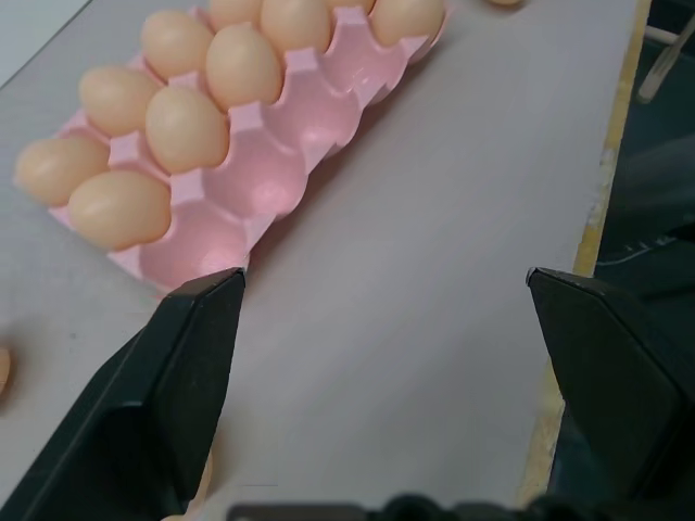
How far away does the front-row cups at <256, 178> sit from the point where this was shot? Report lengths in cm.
22 centimeters
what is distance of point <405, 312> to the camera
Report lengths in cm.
20 centimeters
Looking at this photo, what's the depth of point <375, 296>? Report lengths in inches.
8 inches
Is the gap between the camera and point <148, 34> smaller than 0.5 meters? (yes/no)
Yes
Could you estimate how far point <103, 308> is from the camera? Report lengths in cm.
21 centimeters
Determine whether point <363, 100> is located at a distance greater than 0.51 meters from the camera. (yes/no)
No
